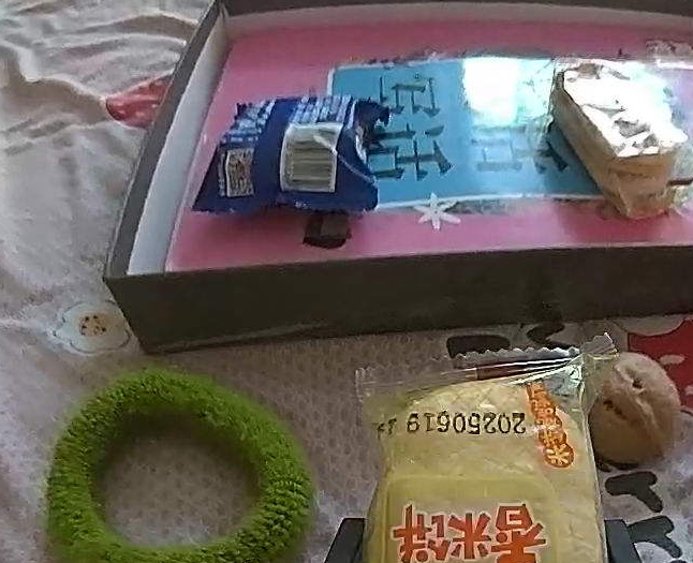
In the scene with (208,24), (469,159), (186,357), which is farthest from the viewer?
(208,24)

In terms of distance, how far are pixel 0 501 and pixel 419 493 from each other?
16.2 centimetres

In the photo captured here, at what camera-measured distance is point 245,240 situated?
0.252m

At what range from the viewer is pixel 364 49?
0.350 metres

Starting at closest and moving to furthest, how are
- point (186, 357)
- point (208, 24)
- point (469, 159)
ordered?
point (186, 357)
point (469, 159)
point (208, 24)

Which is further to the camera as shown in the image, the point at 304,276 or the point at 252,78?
the point at 252,78

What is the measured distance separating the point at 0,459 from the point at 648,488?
210mm

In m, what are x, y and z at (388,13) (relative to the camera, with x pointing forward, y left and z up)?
(0.364, -0.019, 0.156)

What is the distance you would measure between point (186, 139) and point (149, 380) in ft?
0.435

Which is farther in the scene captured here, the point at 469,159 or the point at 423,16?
the point at 423,16

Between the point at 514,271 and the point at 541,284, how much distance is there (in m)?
0.011

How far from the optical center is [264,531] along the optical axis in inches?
6.40

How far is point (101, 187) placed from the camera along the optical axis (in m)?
0.297

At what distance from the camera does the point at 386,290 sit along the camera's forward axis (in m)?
0.207

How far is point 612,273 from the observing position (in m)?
0.201

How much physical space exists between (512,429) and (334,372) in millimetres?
115

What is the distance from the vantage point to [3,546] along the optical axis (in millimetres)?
178

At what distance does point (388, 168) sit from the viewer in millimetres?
274

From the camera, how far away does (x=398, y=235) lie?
0.247 meters

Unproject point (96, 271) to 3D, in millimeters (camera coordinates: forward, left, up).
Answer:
(259, 103, 6)

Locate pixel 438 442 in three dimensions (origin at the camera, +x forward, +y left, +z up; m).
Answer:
(0.105, -0.015, -0.026)

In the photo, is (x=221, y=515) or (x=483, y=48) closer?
(x=221, y=515)

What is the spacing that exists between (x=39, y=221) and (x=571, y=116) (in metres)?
0.240
